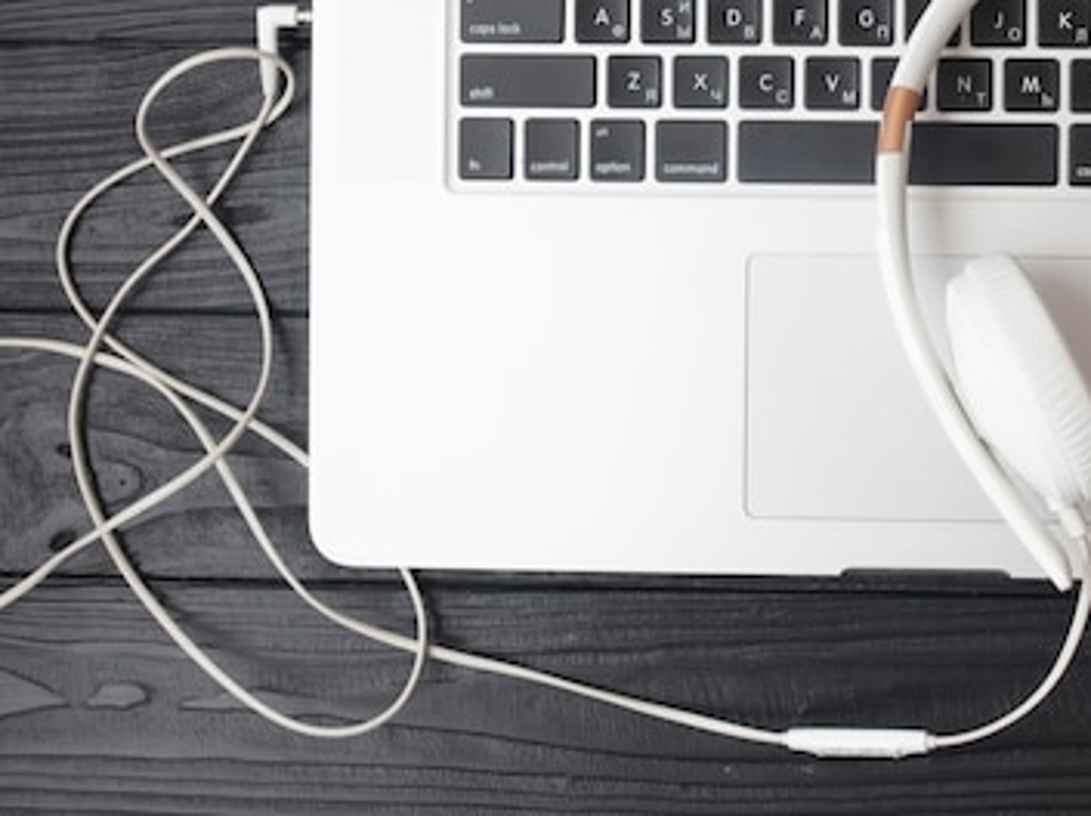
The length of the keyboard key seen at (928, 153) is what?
about 3.6 inches

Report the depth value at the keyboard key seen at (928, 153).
about 26.6 inches

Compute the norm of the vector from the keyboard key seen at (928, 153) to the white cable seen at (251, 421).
about 8.9 inches

